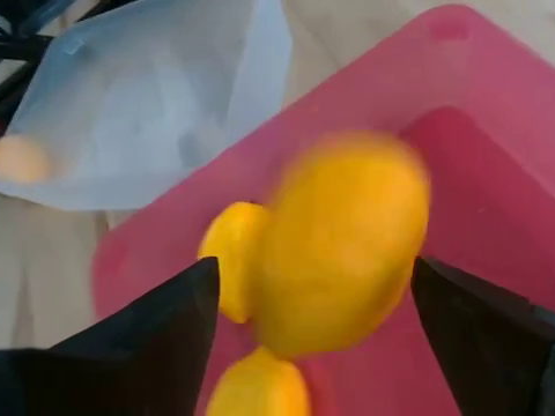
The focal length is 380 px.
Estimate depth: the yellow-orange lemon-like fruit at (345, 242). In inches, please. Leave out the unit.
4.3
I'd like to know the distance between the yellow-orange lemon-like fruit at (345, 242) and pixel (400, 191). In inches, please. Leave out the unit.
1.0
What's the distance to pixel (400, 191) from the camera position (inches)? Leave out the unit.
4.6
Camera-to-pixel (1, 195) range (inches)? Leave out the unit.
17.8
